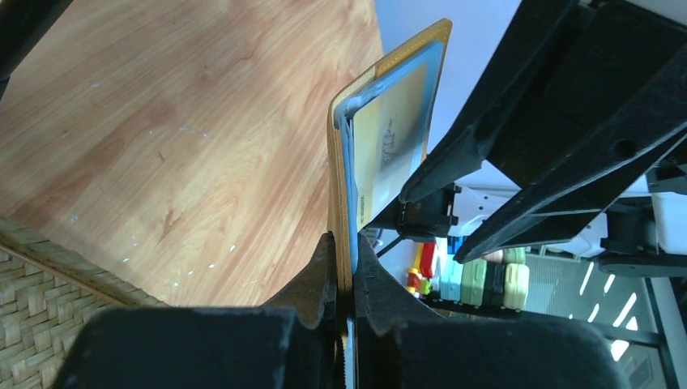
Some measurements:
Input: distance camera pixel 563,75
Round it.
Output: 7 in
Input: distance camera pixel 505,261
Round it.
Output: 154 in
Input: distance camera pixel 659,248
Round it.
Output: 16 in
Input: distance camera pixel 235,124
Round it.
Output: 12 in
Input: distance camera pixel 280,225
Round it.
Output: 15 in
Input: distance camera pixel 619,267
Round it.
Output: 17 in
